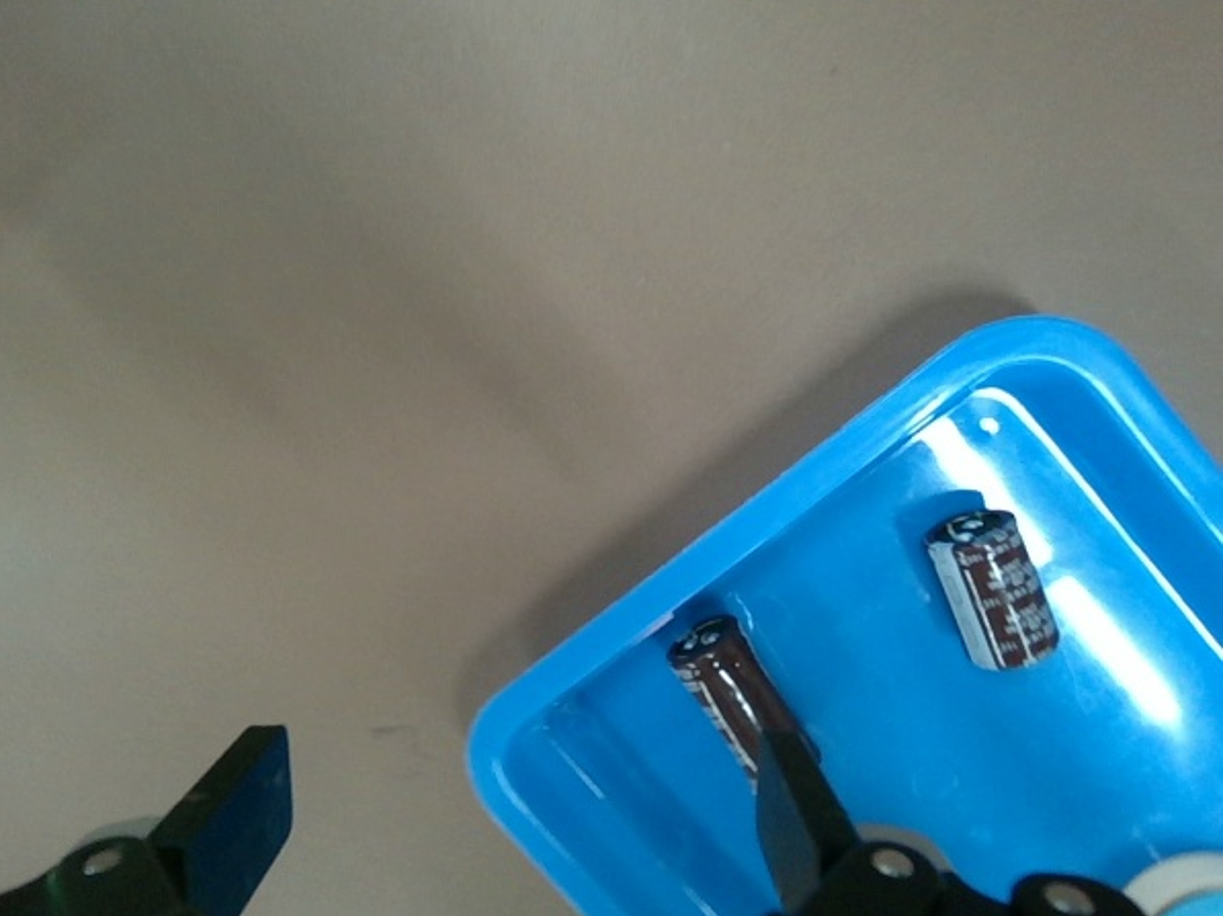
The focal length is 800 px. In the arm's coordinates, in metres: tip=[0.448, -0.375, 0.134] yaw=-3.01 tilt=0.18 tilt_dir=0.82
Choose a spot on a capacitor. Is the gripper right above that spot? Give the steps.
Capacitor: at (730, 689)
Spot straight below the gripper: (599, 558)
Gap right in the image ≈ 0.049 m
Gap up in the image ≈ -0.035 m
Image right, in the arm's axes = (cos(yaw), sin(yaw)) = (cos(-3.01), sin(-3.01)) = (-0.991, -0.131)
Image up, in the arm's axes = (-sin(yaw), cos(yaw)) = (0.131, -0.991)
Move = gap right × image right + gap up × image up = 0.049 × (-0.991, -0.131) + (-0.035) × (0.131, -0.991) = (-0.053, 0.028) m
Goal = tip + move = (0.448, -0.375) + (-0.053, 0.028) = (0.395, -0.347) m
Length of the move = √((-0.053)² + 0.028²) = 0.060 m
Lined up (within 0.02 m)? 0.060 ≥ 0.02, so no
